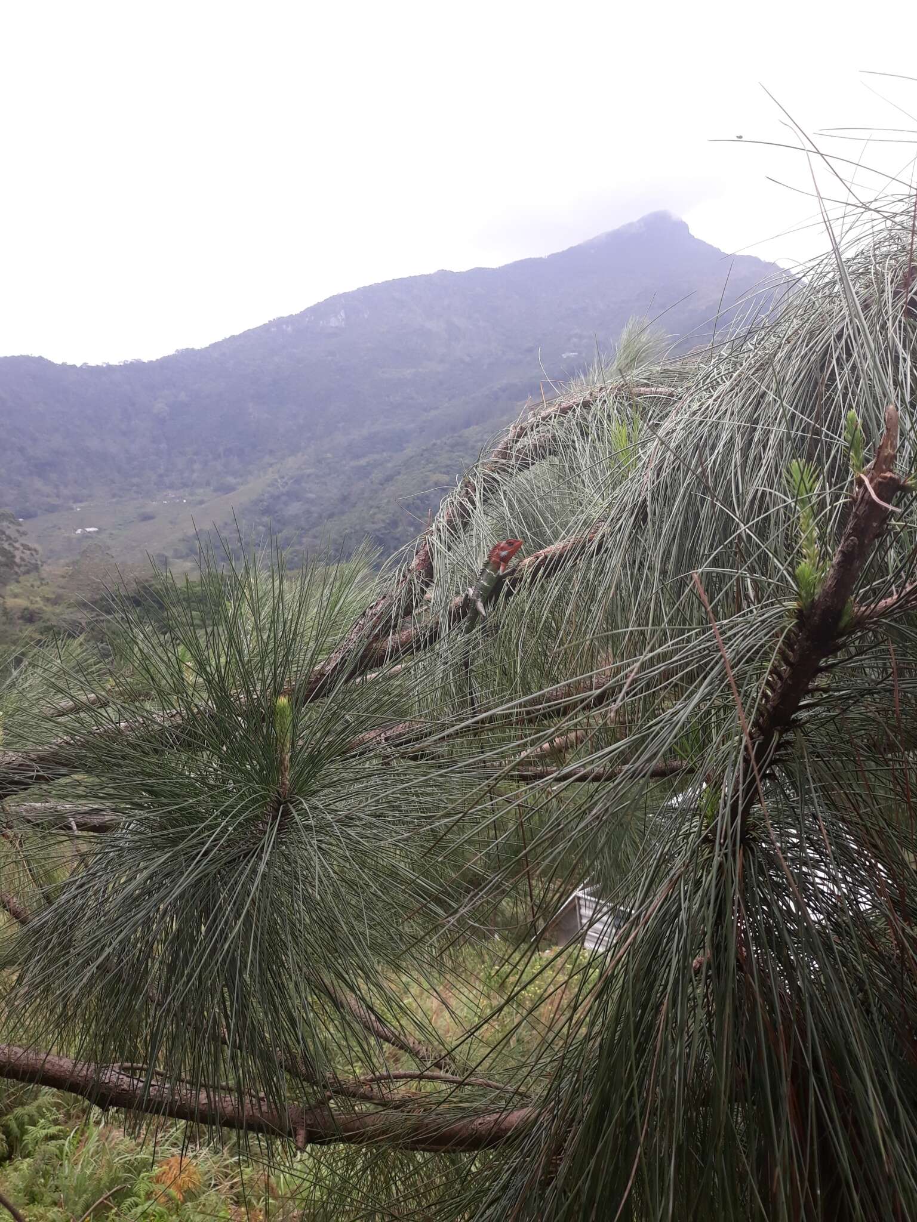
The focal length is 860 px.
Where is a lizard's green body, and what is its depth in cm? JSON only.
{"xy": [489, 580], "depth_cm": 92.5}
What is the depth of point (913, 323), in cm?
60.2
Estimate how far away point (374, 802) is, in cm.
76.2
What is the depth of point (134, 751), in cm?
76.4
